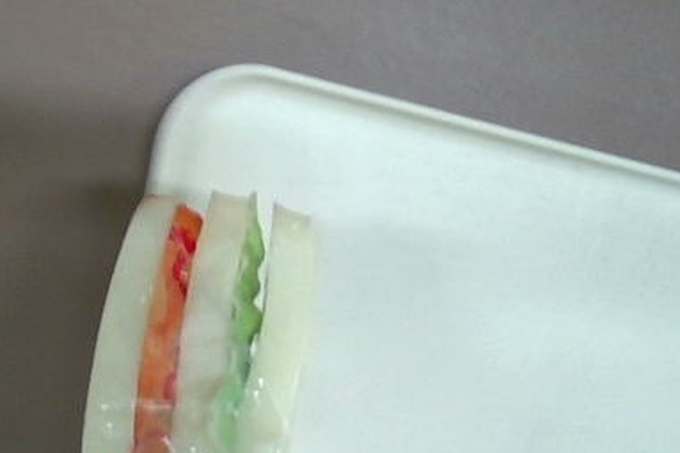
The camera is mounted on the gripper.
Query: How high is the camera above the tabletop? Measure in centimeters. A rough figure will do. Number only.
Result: 27
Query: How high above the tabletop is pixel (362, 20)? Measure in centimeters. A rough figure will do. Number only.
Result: 0
